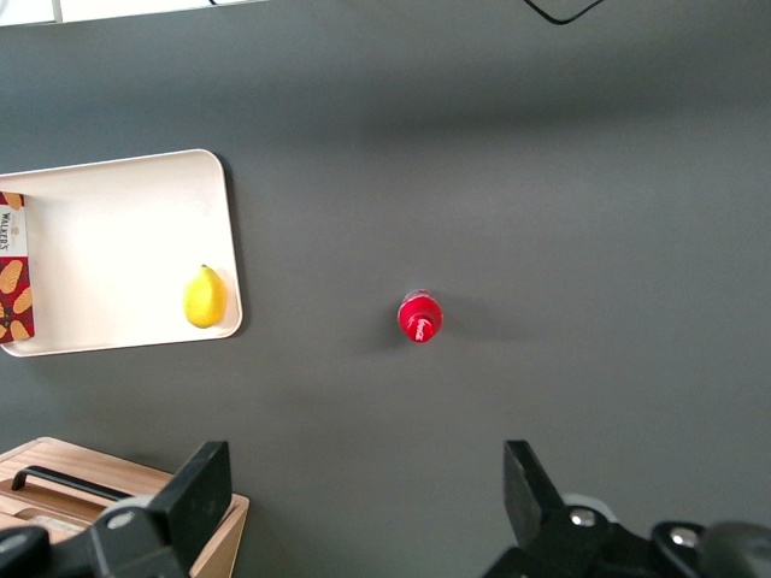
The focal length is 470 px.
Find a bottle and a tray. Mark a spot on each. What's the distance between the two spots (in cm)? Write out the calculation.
Bottle: pixel (418, 316), depth: about 49.4 cm
Tray: pixel (122, 231), depth: about 67.0 cm
Offset across the image: about 43.5 cm
Depth offset = 67.0 - 49.4 = 17.6 cm
Total distance = sqrt(offset across the image^2 + depth offset^2) = sqrt(43.5^2 + 17.6^2) = 46.9 cm
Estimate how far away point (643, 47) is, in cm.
59.9
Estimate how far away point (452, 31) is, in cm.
61.4
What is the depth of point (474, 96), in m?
0.619
